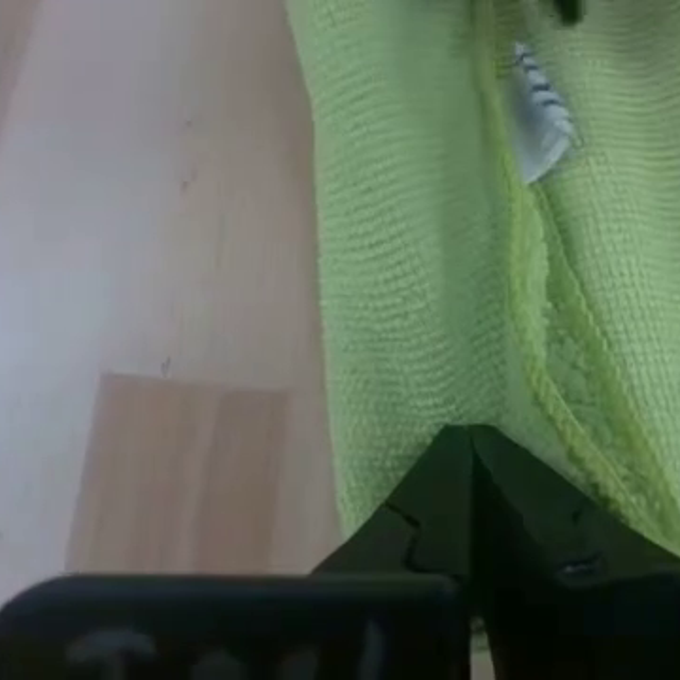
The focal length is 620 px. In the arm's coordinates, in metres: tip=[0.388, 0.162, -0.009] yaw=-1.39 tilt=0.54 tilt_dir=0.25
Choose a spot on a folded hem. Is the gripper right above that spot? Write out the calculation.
Folded hem: pixel (563, 425)
Going straight down, the gripper lands at: (464, 449)
Gap right in the picture: about 0.016 m
Gap up in the picture: about 0.004 m
Picture right, in the arm's axes = (cos(yaw), sin(yaw)) = (cos(-1.39), sin(-1.39)) = (0.180, -0.984)
Picture up, in the arm's axes = (-sin(yaw), cos(yaw)) = (0.984, 0.180)
Move = gap right * picture right + gap up * picture up = 0.016 * (0.180, -0.984) + 0.004 * (0.984, 0.180) = (0.007, -0.015) m
New position = tip + move = (0.388, 0.162) + (0.007, -0.015) = (0.395, 0.147) m
Length of the move = sqrt(0.007^2 + (-0.015)^2) = 0.017 m
Lined up (within 0.02 m)? 0.017 < 0.02, so yes
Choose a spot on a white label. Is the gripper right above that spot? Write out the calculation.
White label: pixel (537, 114)
Going straight down, the gripper lands at: (464, 449)
Gap right in the picture: about 0.014 m
Gap up in the picture: about 0.060 m
Picture right, in the arm's axes = (cos(yaw), sin(yaw)) = (cos(-1.39), sin(-1.39)) = (0.180, -0.984)
Picture up, in the arm's axes = (-sin(yaw), cos(yaw)) = (0.984, 0.180)
Move = gap right * picture right + gap up * picture up = 0.014 * (0.180, -0.984) + 0.060 * (0.984, 0.180) = (0.062, -0.003) m
New position = tip + move = (0.388, 0.162) + (0.062, -0.003) = (0.450, 0.159) m
Length of the move = sqrt(0.062^2 + (-0.003)^2) = 0.062 m
Lined up (within 0.02 m)? 0.062 >= 0.02, so no
